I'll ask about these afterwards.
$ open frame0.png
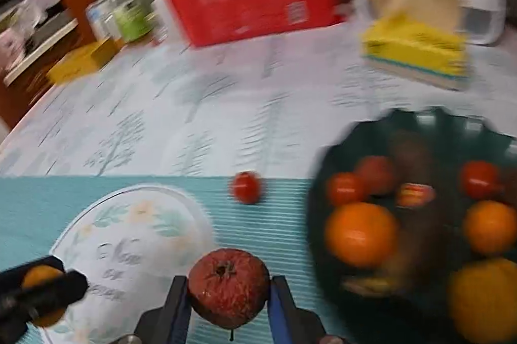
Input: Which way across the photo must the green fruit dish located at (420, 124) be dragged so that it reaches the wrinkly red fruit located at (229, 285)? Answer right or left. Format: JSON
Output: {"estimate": "left"}
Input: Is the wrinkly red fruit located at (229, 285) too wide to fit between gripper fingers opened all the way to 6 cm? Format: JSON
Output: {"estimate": false}
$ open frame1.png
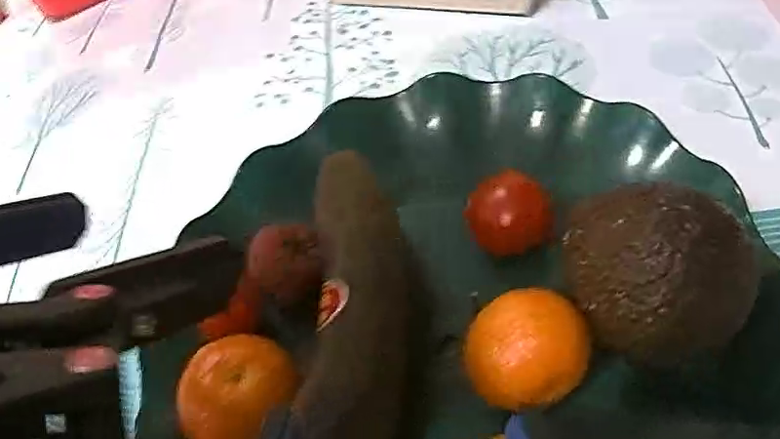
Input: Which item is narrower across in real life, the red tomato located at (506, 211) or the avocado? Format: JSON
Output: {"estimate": "red tomato"}
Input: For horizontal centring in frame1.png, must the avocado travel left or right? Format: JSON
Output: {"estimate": "left"}
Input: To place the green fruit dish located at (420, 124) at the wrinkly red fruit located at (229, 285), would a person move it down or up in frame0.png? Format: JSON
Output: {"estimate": "down"}
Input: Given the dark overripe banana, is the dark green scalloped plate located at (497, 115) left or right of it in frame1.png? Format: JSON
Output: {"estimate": "right"}
